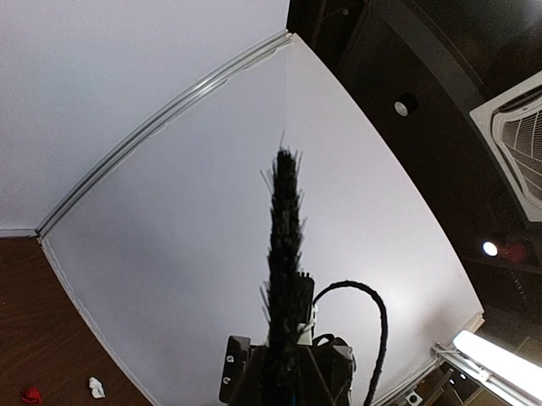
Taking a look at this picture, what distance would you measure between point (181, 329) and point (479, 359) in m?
0.74

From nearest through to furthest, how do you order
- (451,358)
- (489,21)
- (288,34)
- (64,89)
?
(64,89)
(451,358)
(288,34)
(489,21)

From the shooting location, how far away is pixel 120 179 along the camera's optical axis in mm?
698

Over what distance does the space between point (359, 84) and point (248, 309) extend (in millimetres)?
3044

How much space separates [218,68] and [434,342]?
1.00m

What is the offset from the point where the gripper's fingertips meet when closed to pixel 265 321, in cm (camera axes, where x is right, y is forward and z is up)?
(-3.4, 60.3, -23.1)

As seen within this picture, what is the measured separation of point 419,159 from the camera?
277.0 centimetres

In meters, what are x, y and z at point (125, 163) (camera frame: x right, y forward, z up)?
(-0.420, 0.702, 0.131)

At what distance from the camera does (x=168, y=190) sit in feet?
2.31

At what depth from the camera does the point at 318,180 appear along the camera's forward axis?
28.41 inches

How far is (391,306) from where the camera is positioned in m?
0.71

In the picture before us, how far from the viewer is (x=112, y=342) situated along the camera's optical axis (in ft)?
2.15

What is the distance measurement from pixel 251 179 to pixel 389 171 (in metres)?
0.37

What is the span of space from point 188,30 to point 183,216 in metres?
0.45

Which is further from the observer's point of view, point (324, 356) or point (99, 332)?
point (99, 332)

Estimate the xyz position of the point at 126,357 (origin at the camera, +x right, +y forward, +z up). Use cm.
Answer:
(-43.0, 65.7, -41.4)

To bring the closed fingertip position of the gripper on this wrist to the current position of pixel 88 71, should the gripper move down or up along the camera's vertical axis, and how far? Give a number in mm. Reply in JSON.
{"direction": "up", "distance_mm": 310}

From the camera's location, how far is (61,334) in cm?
49.9

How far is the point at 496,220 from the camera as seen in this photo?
2.12 m

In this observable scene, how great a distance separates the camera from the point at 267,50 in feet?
2.35

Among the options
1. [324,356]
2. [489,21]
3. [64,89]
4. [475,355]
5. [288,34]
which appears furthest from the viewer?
[489,21]

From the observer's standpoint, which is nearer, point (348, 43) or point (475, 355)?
point (475, 355)

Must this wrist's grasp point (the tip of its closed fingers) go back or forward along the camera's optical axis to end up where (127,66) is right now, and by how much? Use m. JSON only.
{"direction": "forward", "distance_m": 0.373}

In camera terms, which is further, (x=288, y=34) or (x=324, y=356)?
(x=288, y=34)

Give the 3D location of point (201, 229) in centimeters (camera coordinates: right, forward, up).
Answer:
(-19.5, 70.2, -4.6)

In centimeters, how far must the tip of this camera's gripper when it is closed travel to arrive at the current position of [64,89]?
56.2

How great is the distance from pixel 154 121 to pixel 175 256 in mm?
363
